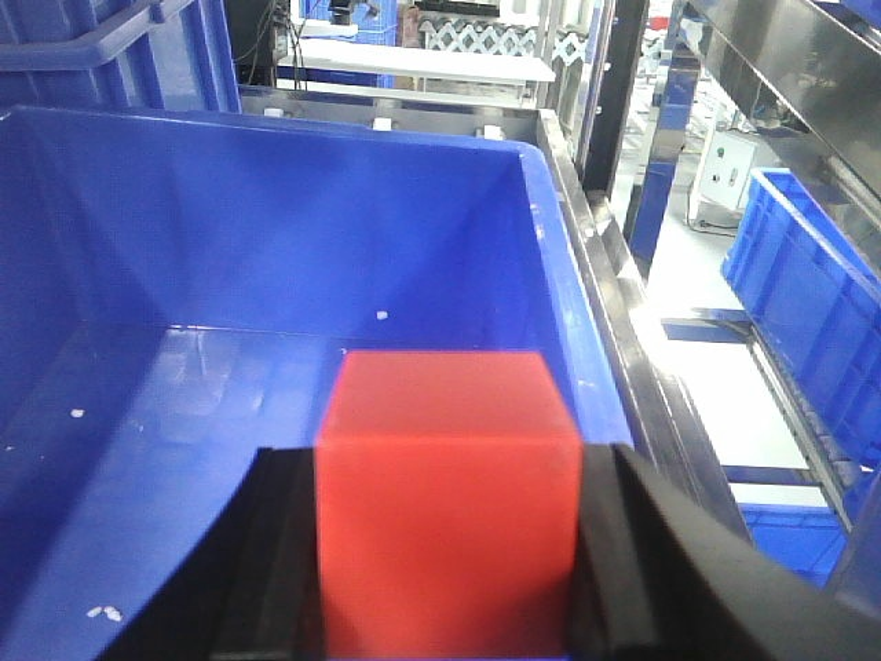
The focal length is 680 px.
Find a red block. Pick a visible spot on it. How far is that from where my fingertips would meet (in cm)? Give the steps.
Where the fingertips would meet: at (439, 479), depth ≈ 12.0 cm
Red block: at (443, 503), depth ≈ 8.5 cm
Forward = object depth - fingertip depth = 8.5 - 12.0 = -3.5 cm
Right of the fingertips ≈ 0.1 cm
Down from the fingertips ≈ -0.6 cm
Straight-line distance = √(forward² + right² + down²) = √((-3.5)² + 0.1² + (-0.6)²) = 3.6 cm
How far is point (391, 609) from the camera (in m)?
0.076
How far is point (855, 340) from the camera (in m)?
0.731
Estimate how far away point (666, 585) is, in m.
0.080
